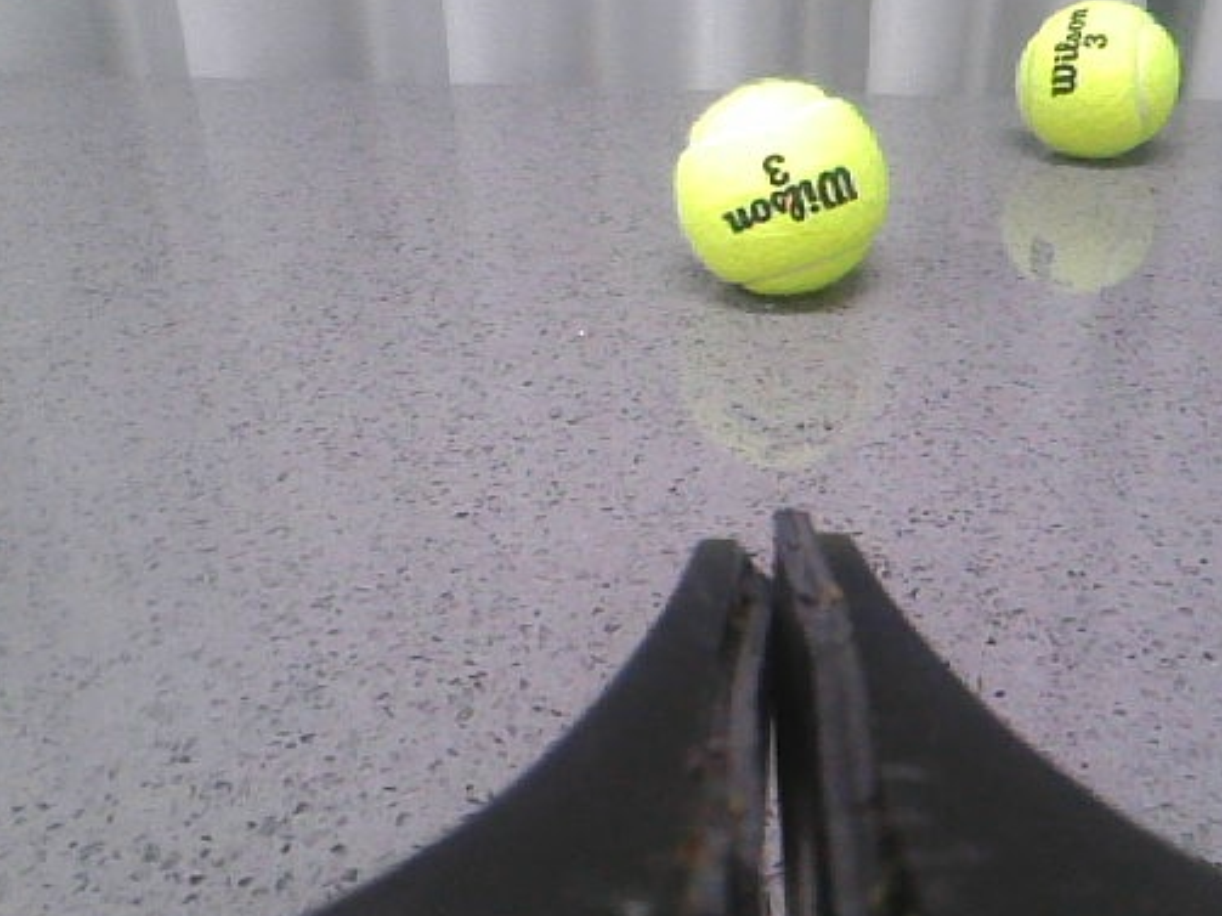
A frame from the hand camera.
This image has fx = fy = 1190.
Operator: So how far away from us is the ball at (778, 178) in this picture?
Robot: I'd say 14.0 inches.
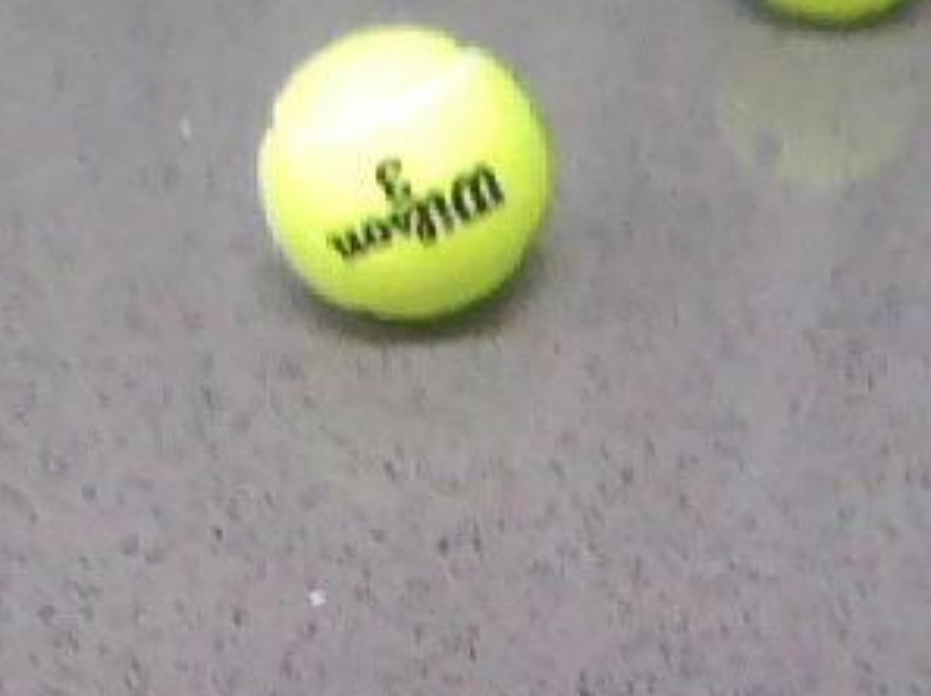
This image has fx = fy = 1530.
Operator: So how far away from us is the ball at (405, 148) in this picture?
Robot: I'd say 13.2 inches.
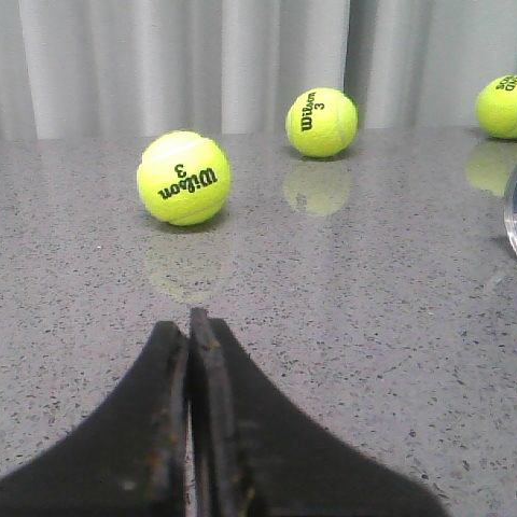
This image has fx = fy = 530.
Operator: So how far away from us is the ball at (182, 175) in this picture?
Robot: I'd say 14.1 inches.
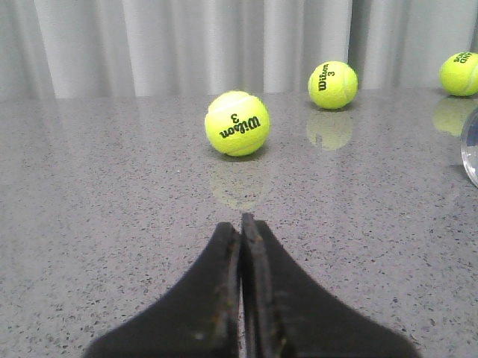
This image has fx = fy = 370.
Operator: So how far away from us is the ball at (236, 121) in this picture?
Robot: I'd say 14.1 inches.
